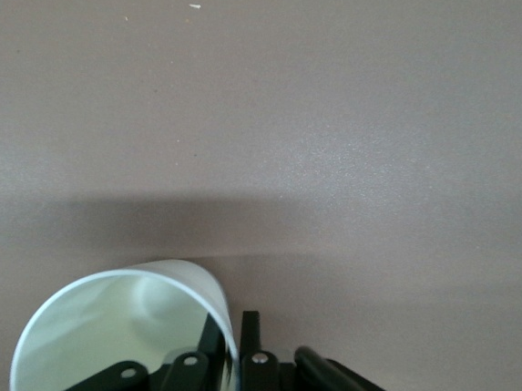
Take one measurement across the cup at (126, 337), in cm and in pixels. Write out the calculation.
True size ≈ 8.0 cm
Opposite edges: (21, 335), (233, 340)
Size in pixels = √((233 - 21)² + (340 - 335)²) = 212 px
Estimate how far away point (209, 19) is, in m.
0.195
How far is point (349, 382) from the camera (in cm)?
10.3
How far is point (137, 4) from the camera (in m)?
0.196
